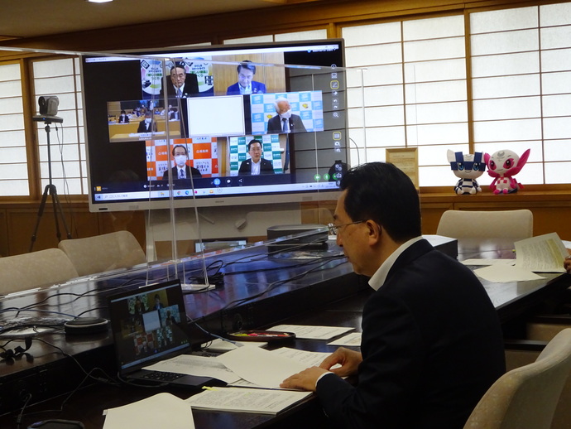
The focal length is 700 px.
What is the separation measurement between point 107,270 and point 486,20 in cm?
408

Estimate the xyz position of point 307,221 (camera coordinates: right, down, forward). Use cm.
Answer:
(11, 3, 340)

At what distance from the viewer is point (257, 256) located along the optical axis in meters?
3.32

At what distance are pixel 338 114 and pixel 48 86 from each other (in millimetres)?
1680

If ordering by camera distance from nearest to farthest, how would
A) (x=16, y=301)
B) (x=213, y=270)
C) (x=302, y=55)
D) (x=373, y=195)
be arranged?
(x=373, y=195)
(x=16, y=301)
(x=213, y=270)
(x=302, y=55)

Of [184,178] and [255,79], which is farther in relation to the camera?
[255,79]

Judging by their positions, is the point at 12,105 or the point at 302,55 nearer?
the point at 12,105

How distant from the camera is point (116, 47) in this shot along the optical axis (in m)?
6.50

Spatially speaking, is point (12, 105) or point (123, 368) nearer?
point (123, 368)

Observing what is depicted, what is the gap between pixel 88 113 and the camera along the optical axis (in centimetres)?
233

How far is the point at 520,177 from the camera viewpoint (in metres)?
5.48

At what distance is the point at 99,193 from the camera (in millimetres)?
2350

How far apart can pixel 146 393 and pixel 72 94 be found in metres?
1.01

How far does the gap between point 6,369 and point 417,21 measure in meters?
4.80

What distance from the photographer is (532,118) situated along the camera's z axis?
5438mm

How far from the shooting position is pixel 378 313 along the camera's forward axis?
4.77ft

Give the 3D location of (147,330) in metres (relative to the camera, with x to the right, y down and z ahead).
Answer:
(-0.36, 0.31, 1.85)

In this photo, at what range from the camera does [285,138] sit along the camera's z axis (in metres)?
3.19

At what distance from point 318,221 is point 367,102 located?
1.35 meters

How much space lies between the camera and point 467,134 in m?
5.61

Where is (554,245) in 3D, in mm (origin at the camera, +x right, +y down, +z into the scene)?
(1220, 141, 3180)

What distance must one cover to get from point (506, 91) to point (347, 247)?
14.1 ft

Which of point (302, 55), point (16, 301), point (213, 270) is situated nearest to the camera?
point (16, 301)
